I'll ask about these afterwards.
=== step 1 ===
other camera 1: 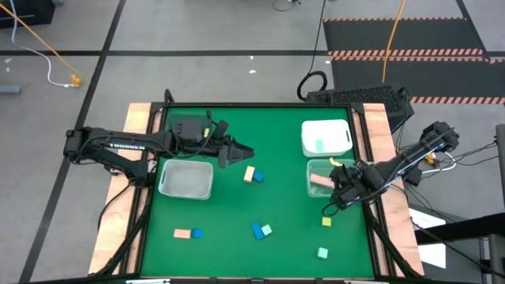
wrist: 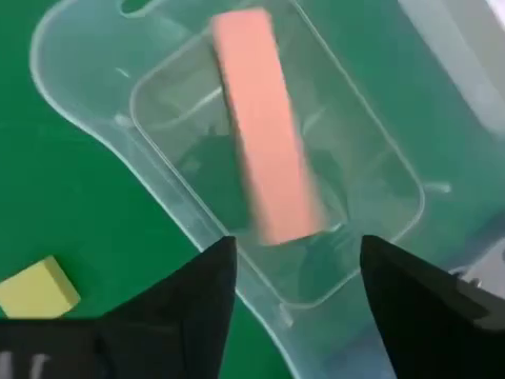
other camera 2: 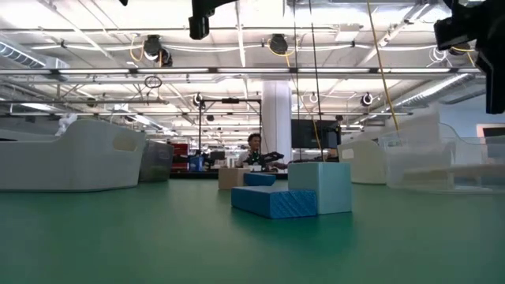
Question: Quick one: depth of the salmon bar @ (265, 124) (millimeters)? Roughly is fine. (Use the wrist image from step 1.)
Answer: ~172 mm.

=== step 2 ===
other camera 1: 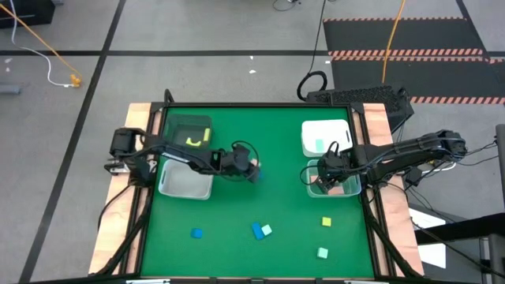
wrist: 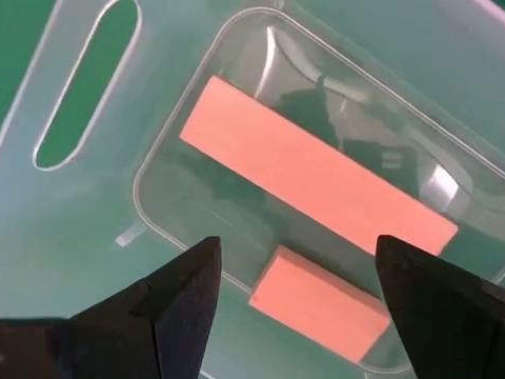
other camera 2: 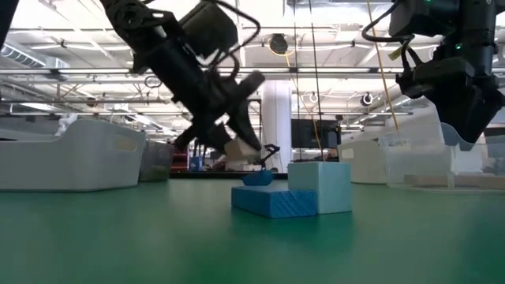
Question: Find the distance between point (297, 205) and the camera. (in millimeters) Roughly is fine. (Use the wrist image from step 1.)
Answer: ~175 mm.

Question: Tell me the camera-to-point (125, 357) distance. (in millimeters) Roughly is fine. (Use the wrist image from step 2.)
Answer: ~50 mm.

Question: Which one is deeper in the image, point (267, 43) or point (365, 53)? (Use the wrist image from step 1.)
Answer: Point (365, 53).

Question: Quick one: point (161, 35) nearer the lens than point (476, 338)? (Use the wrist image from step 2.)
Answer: No.

